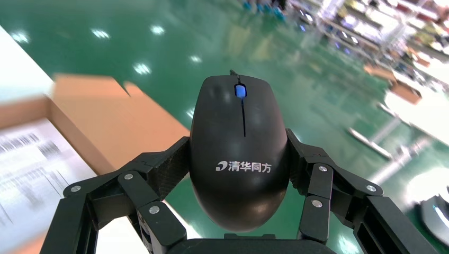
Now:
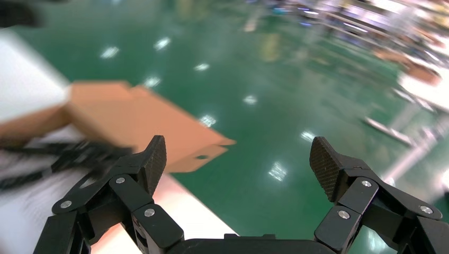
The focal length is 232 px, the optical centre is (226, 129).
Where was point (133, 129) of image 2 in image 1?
[113, 129]
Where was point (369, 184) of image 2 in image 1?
on the gripper
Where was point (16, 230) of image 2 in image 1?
out of view
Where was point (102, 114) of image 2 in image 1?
[82, 111]
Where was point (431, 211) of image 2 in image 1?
on the gripper
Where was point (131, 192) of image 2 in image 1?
on the gripper
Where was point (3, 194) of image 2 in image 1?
out of view
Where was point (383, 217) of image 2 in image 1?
on the gripper
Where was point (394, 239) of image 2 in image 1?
on the gripper
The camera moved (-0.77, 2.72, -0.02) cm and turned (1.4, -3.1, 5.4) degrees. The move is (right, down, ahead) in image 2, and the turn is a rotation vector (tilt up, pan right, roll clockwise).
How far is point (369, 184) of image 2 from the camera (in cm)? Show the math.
Same point in image 1: it moves with the camera, so can't triangulate
Estimated depth ≈ 9.8 cm
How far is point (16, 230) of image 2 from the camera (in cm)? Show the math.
Same point in image 1: out of view, so can't triangulate
Estimated depth ≈ 27.6 cm
